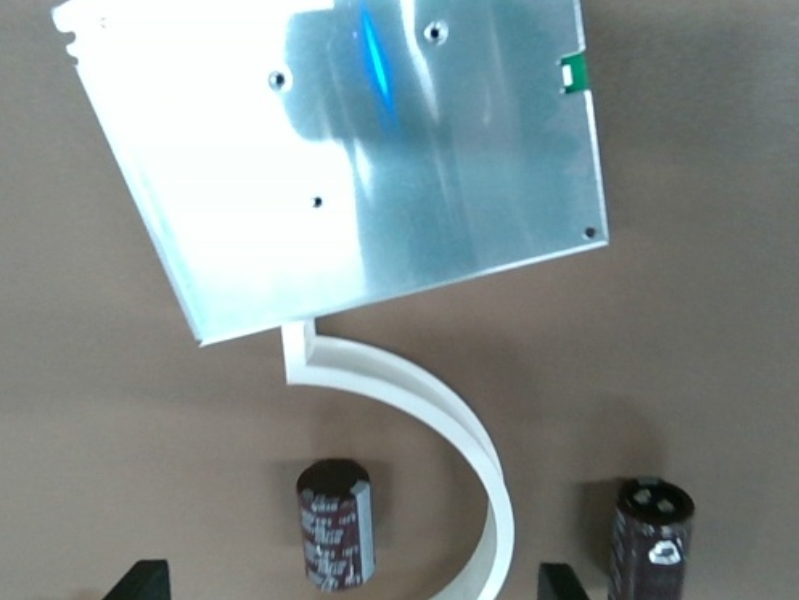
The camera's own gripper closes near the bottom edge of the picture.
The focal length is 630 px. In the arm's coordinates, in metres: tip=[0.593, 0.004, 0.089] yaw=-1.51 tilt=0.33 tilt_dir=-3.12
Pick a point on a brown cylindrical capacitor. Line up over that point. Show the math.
Brown cylindrical capacitor: at (335, 483)
Spot straight below the gripper: (369, 415)
Error right in the image ≈ -0.014 m
Error up in the image ≈ -0.021 m
Image right, in the arm's axes = (cos(yaw), sin(yaw)) = (cos(-1.51), sin(-1.51)) = (0.061, -0.998)
Image up, in the arm's axes = (-sin(yaw), cos(yaw)) = (0.998, 0.061)
Move = error right × image right + error up × image up = -0.014 × (0.061, -0.998) + (-0.021) × (0.998, 0.061) = (-0.022, 0.013) m
Target = tip + move = (0.593, 0.004) + (-0.022, 0.013) = (0.571, 0.017) m
Length of the move = √((-0.022)² + 0.013²) = 0.026 m
Lined up to begin with (within 0.02 m)? 0.026 ≥ 0.02, so no
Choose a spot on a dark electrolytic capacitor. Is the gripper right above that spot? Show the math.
Dark electrolytic capacitor: at (653, 507)
Spot straight below the gripper: (369, 415)
Error right in the image ≈ 0.114 m
Error up in the image ≈ -0.034 m
Image right, in the arm's axes = (cos(yaw), sin(yaw)) = (cos(-1.51), sin(-1.51)) = (0.061, -0.998)
Image up, in the arm's axes = (-sin(yaw), cos(yaw)) = (0.998, 0.061)
Move = error right × image right + error up × image up = 0.114 × (0.061, -0.998) + (-0.034) × (0.998, 0.061) = (-0.027, -0.116) m
Target = tip + move = (0.593, 0.004) + (-0.027, -0.116) = (0.566, -0.112) m
Length of the move = √((-0.027)² + (-0.116)²) = 0.119 m
Lined up (within 0.02 m)? 0.119 ≥ 0.02, so no
